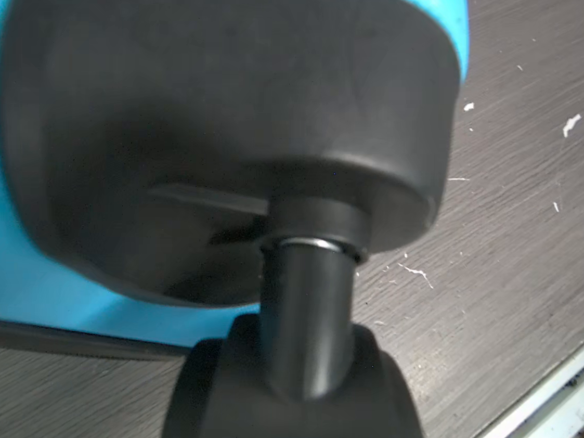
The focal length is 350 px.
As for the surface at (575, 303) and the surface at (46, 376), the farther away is the surface at (575, 303).
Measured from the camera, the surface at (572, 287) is thirty centimetres away.
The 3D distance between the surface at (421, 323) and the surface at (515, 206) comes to fourteen centimetres.
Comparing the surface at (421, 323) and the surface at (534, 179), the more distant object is the surface at (534, 179).
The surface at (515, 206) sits thirty-two centimetres from the camera.
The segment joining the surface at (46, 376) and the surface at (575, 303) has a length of forty centimetres.
